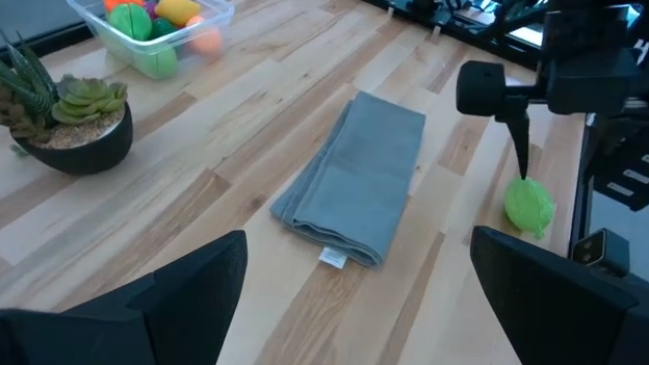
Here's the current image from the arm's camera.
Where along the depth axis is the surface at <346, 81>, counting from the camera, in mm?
Looks like 542 millimetres.
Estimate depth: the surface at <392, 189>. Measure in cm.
It's roughly 39.6 centimetres from the lens.
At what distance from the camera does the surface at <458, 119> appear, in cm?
Roughly 51.9 centimetres from the viewpoint.
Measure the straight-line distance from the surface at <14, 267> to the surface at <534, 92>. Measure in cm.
The distance is about 49.7 centimetres.
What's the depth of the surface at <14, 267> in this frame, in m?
I'd say 0.296 metres.
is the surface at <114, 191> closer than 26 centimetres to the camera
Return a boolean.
false
